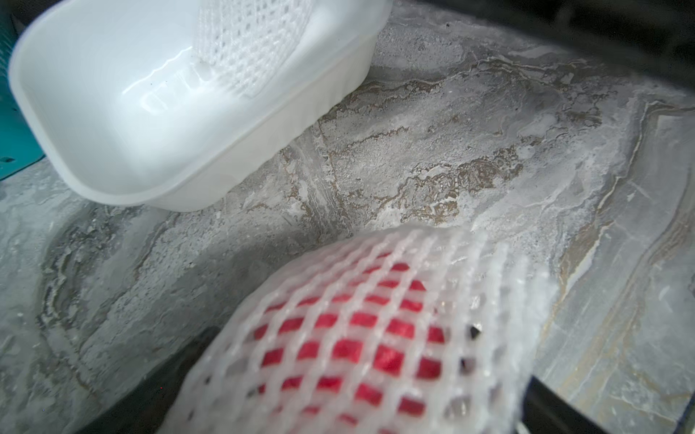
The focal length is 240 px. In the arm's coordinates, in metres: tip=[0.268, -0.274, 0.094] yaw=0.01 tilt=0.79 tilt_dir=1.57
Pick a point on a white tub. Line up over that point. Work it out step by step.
White tub: pixel (143, 133)
Spot straight below the gripper: (341, 319)
Offset right in the picture ~ -0.171 m
Offset up in the picture ~ 0.140 m
Picture right, in the arm's axes = (cos(yaw), sin(yaw)) = (cos(0.01), sin(0.01)) = (1.000, 0.010)
Picture up, in the arm's axes = (-sin(yaw), cos(yaw)) = (-0.010, 1.000)
Move = offset right * picture right + offset up * picture up = -0.171 * (1.000, 0.010) + 0.140 * (-0.010, 1.000) = (-0.172, 0.138) m
Goal = tip + move = (0.268, -0.274) + (-0.172, 0.138) = (0.096, -0.136) m
Distance to move = sqrt((-0.172)**2 + 0.138**2) = 0.221 m
Lined up before the move (within 0.02 m)? 0.221 >= 0.02, so no
